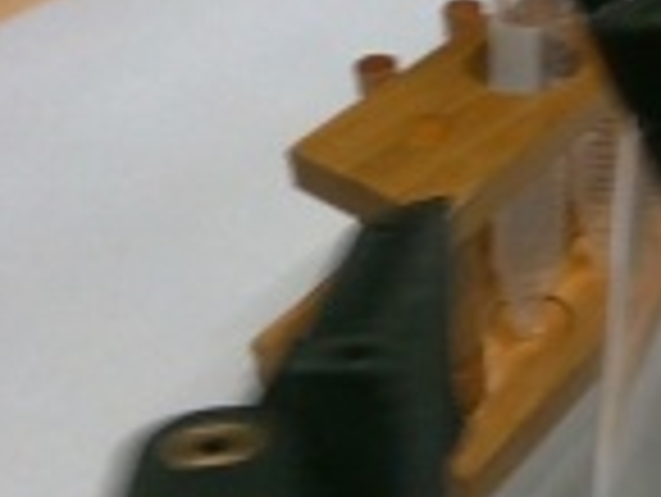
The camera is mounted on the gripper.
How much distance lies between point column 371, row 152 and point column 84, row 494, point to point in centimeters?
11.4 centimetres
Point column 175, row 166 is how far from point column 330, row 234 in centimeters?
6.3 centimetres
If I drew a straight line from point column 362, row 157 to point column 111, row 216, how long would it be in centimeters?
15.5 centimetres
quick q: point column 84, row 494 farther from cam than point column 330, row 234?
No
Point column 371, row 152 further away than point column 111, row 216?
No
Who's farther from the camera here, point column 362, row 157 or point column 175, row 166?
Point column 175, row 166
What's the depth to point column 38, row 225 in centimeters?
31.2 centimetres
